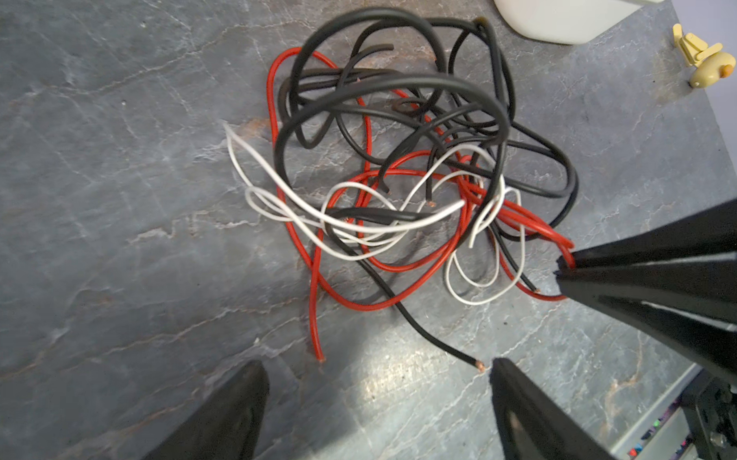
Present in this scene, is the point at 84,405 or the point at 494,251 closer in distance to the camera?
the point at 84,405

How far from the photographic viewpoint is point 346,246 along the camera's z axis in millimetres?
140

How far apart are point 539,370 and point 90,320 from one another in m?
0.243

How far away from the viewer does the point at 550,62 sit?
0.821 feet

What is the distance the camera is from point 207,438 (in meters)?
0.065

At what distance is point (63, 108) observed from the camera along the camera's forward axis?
11.2 centimetres

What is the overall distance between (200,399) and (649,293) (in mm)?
183

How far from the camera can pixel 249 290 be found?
0.412 ft

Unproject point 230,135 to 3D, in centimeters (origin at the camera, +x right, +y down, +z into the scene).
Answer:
(-6.8, -4.4, 13.3)

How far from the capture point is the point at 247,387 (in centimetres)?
8.3

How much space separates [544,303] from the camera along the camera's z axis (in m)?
0.194

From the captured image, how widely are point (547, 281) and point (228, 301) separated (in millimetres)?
212

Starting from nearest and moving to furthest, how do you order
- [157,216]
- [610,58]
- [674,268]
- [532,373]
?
[674,268], [157,216], [532,373], [610,58]

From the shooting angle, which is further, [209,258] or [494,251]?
[494,251]

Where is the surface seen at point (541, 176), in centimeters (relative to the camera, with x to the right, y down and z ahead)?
(14.3, -4.1, 21.6)

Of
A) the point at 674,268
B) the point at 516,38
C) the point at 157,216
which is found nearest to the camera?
the point at 674,268

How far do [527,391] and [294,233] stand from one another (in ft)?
0.360

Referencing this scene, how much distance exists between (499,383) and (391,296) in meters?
0.068

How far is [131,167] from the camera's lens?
11.7cm

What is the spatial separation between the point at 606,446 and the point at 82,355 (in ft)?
1.027

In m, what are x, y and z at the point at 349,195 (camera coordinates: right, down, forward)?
(-0.011, -0.019, 0.151)

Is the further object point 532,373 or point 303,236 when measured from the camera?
point 532,373

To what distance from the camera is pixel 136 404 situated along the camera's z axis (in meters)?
0.105
